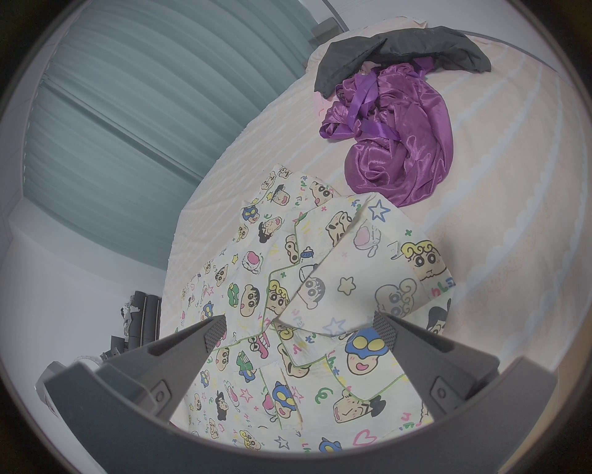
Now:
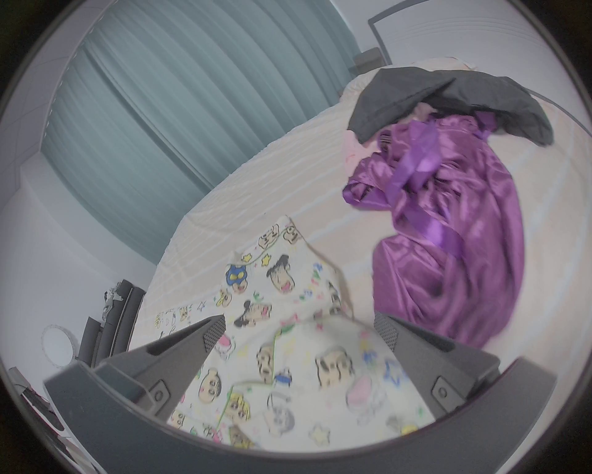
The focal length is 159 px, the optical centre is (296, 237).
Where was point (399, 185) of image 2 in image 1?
[355, 116]
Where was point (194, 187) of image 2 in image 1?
[184, 182]
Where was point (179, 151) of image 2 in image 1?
[163, 151]
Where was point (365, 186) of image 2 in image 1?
[334, 124]
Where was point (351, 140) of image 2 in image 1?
[320, 99]
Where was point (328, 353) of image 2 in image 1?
[332, 219]
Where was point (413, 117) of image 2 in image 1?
[361, 72]
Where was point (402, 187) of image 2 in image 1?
[357, 117]
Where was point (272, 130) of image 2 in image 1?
[246, 111]
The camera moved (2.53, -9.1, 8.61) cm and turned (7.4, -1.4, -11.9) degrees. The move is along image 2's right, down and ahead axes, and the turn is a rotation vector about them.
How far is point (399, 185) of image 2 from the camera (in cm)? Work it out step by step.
Same point in image 1: (355, 116)
Lens distortion: too large to triangulate
Depth by eye ≈ 15.9 cm
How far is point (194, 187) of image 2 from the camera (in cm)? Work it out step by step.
Same point in image 1: (184, 182)
Lens distortion: too large to triangulate
Depth by eye ≈ 130.5 cm
